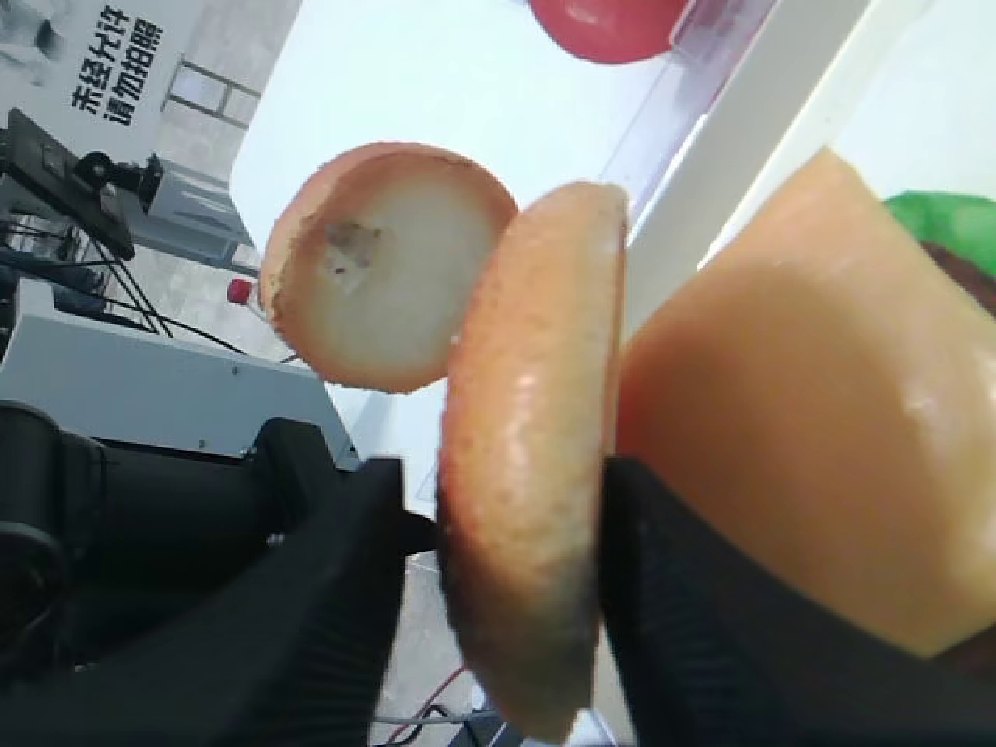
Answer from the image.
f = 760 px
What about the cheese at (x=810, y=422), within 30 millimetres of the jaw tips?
nope
